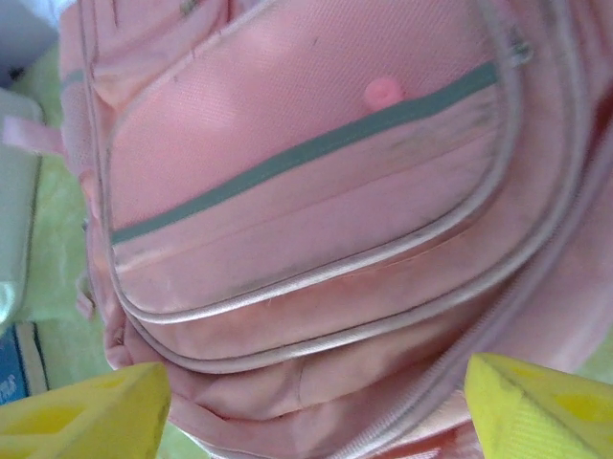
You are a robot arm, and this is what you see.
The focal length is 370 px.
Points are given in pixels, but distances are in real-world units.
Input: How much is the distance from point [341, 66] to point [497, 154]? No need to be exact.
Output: 0.08 m
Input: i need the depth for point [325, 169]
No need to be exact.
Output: 0.16 m
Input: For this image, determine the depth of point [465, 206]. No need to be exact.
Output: 0.14 m
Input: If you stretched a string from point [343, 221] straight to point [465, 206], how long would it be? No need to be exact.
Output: 0.05 m
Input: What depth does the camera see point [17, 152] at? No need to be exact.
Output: 0.38 m
